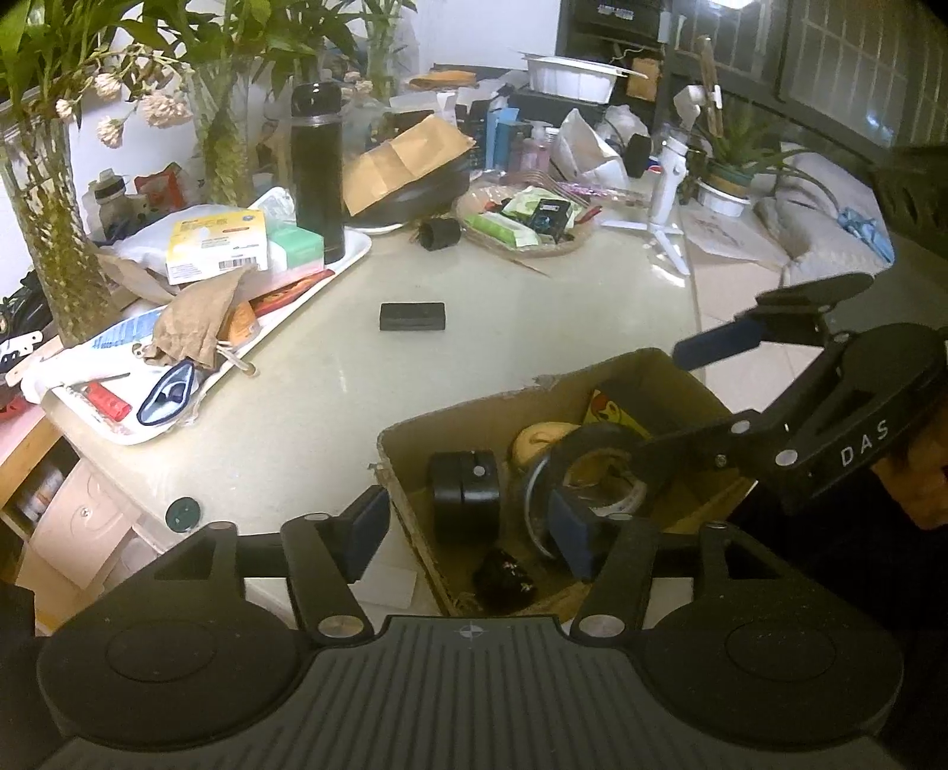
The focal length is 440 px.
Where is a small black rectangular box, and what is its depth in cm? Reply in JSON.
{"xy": [412, 315], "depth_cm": 44.7}
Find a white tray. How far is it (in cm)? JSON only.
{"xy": [332, 273], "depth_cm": 48.8}
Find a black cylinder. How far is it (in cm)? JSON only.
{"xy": [464, 495], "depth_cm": 24.6}
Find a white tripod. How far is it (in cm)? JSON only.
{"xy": [661, 196], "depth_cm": 62.7}
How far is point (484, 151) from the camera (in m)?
0.84
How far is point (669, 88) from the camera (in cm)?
110.5
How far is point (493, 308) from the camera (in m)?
0.49
